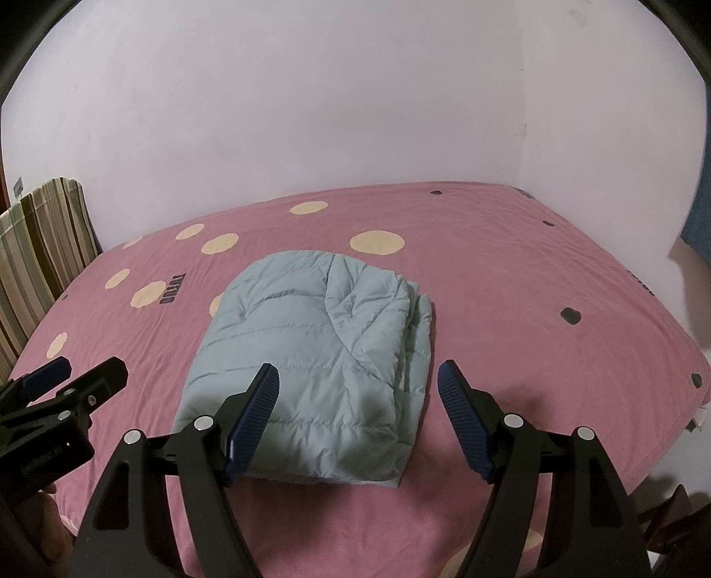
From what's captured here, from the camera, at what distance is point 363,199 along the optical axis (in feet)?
2.48

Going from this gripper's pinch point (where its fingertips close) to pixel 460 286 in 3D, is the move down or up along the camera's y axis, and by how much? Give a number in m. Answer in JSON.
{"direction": "up", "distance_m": 0.058}

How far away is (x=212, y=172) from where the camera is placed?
2.541ft

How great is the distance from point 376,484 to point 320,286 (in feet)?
0.70

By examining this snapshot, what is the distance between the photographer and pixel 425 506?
17.9cm

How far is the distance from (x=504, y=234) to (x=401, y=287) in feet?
1.34

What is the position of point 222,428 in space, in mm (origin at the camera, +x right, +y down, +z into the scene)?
(-43, 40, 71)

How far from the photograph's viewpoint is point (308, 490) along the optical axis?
0.20 m

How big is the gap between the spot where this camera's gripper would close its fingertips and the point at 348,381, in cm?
8.6

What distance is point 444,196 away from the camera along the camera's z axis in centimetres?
75.9

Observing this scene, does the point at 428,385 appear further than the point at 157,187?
No

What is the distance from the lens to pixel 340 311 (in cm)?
28.7

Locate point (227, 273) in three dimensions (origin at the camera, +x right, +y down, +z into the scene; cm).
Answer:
(-27.6, -5.4, 51.3)

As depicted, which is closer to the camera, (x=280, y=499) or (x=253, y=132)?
(x=280, y=499)

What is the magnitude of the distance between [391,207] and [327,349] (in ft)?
1.83

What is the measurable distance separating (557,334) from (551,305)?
69mm

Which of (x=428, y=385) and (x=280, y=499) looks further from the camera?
(x=428, y=385)

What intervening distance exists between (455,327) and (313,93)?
0.81 m

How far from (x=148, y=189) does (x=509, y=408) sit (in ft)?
4.03

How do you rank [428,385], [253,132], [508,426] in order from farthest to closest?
1. [253,132]
2. [428,385]
3. [508,426]

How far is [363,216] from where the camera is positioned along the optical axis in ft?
2.18

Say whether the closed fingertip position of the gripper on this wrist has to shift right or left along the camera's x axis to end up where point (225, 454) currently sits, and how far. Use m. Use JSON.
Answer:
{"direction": "left", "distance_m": 0.040}

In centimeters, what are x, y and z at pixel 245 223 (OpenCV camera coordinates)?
(-33.3, -22.0, 71.2)

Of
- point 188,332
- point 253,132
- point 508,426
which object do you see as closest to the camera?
point 508,426

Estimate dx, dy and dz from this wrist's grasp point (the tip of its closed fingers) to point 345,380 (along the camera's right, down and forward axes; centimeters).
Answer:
(-1.4, 2.8, 8.1)

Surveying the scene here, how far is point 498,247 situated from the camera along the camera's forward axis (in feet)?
1.69

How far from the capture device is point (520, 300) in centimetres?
38.4
